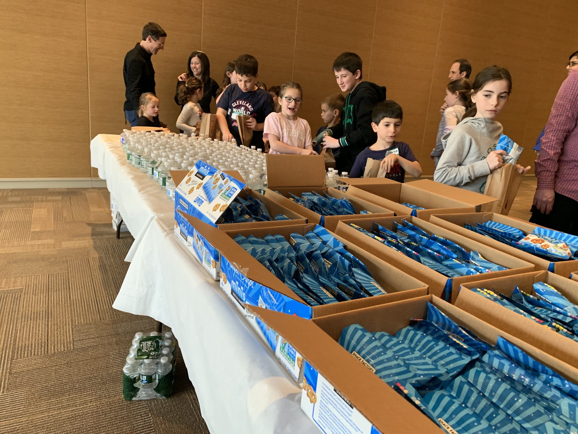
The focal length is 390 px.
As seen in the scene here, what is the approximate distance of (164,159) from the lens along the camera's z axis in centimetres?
168

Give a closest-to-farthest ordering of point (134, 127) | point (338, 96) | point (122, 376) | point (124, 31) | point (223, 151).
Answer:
point (122, 376) → point (223, 151) → point (134, 127) → point (338, 96) → point (124, 31)

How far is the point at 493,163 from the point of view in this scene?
5.14 ft

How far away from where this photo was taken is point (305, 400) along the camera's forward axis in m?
0.57

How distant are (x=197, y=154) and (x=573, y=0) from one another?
26.6 feet

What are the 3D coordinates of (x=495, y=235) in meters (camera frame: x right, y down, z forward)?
(0.61, 0.05, 1.15)

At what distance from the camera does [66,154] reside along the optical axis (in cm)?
416

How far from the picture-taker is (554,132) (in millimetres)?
1762

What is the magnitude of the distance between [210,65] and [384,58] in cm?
260

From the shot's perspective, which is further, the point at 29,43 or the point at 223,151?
the point at 29,43

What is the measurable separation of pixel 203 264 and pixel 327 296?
37 centimetres

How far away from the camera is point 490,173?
5.27ft

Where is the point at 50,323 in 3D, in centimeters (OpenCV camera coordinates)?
(-117, 52, 190)

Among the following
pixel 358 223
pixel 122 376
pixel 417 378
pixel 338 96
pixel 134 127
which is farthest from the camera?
pixel 338 96

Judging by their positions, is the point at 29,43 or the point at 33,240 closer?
the point at 33,240

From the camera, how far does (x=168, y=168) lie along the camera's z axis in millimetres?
1639

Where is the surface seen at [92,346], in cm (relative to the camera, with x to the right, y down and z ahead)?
(-90, 59, 178)

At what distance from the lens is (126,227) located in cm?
322

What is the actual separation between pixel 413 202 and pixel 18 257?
245cm

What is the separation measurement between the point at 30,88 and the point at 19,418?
3574 millimetres

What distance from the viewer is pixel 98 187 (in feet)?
14.3

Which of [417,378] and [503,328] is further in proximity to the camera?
[503,328]

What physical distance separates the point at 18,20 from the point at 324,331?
14.8ft
